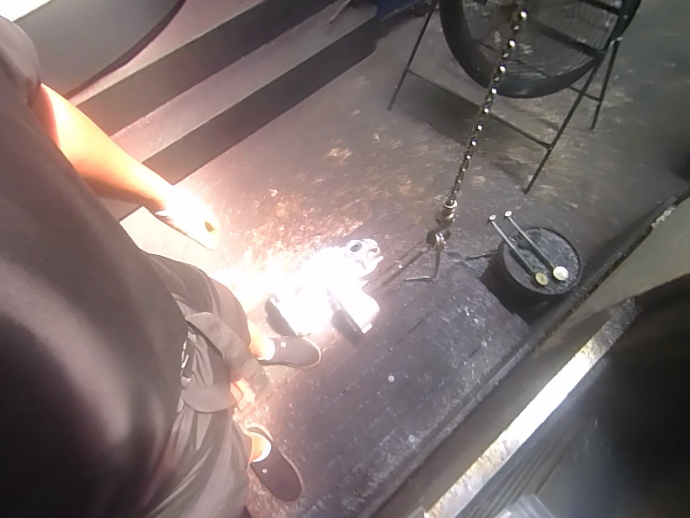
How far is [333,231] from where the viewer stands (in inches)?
71.60

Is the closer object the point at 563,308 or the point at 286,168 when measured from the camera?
the point at 563,308

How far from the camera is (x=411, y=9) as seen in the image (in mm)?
2301

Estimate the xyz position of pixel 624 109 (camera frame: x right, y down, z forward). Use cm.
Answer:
(167.8, -89.6, 209.2)

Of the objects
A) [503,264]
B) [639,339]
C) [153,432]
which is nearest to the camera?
[153,432]

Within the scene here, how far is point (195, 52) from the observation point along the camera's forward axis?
5.709ft

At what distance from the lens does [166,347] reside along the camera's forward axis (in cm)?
32.4

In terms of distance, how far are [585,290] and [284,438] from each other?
122.5cm

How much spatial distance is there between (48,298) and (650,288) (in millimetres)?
1080

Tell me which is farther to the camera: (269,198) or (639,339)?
(269,198)

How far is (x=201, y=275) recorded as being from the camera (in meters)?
0.61

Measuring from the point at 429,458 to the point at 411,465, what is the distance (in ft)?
0.23

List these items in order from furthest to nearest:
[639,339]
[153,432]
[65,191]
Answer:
[639,339] > [153,432] > [65,191]

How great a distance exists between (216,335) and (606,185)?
84.67 inches

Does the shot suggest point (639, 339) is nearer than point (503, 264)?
Yes

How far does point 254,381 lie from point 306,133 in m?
1.77

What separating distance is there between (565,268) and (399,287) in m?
0.65

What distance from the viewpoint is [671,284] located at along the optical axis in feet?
2.46

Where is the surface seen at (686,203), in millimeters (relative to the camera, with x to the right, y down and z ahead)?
(1292, -211, 1317)

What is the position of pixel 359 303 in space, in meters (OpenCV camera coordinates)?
(0.055, 0.169, 1.316)

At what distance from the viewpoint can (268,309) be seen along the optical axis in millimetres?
1377

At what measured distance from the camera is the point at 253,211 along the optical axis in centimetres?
188.8

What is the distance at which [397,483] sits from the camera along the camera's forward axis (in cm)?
105.5
